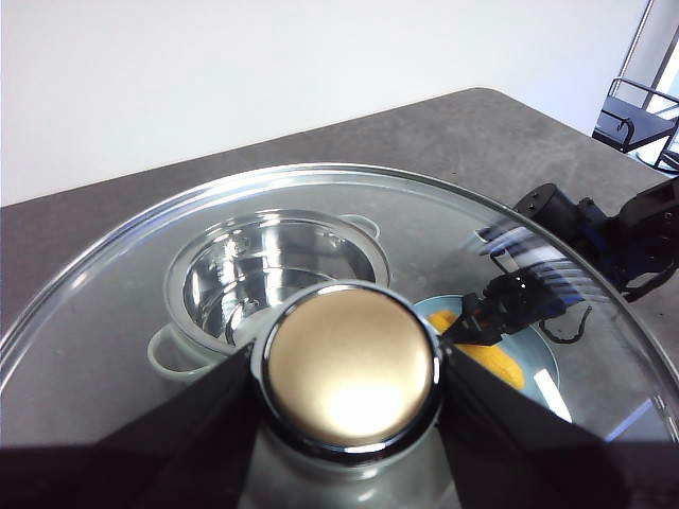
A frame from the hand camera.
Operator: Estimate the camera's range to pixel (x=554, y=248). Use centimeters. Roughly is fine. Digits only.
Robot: 19
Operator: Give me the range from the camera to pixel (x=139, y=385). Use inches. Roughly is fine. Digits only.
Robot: 7
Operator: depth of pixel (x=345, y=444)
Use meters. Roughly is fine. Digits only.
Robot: 0.09
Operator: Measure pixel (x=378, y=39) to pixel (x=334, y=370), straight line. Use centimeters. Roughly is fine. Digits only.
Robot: 103
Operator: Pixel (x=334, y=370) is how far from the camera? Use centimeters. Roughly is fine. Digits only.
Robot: 10
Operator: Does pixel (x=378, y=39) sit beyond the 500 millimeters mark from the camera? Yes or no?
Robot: Yes.
